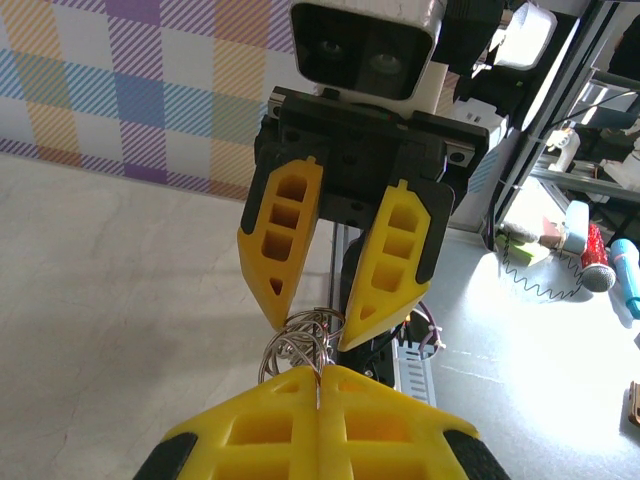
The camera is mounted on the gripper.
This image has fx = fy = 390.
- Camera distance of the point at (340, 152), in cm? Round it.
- 17 cm.
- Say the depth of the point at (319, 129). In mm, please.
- 165 mm.
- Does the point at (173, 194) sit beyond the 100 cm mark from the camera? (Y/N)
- N.
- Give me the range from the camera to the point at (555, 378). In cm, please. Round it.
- 53 cm.
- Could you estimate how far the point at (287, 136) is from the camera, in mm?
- 167 mm.
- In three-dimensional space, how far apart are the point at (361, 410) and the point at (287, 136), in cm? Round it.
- 12 cm.
